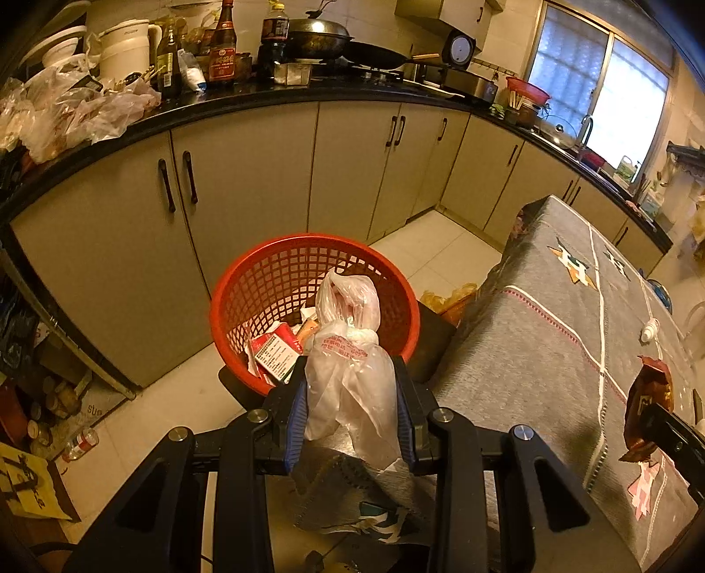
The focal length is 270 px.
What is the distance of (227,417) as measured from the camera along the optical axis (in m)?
0.742

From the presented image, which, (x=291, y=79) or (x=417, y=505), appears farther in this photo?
(x=291, y=79)

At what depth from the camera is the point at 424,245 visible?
4.837 feet

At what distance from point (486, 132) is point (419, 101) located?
2.115 feet

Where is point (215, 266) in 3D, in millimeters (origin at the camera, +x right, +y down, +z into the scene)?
(-382, -73, 697)

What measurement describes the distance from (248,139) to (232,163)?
0.220ft

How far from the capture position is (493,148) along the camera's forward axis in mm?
1251

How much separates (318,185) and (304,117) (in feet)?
0.819

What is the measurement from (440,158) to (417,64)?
0.691 m

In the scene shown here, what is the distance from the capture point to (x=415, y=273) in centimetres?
131.1

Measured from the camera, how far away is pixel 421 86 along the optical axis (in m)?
1.035

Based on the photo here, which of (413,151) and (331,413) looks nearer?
(331,413)

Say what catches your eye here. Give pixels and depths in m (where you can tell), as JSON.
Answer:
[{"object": "snack packet", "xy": [648, 396]}, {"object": "knotted clear plastic bag", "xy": [347, 352]}, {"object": "black stool", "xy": [429, 334], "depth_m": 0.473}, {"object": "red mesh basket", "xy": [273, 282]}]

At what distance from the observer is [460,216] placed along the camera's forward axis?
1662 mm

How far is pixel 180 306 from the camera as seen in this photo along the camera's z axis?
0.672m

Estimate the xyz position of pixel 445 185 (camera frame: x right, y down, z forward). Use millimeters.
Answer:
(628, -705, 1611)

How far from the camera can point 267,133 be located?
54.7cm

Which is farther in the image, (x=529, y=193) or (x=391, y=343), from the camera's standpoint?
(x=529, y=193)
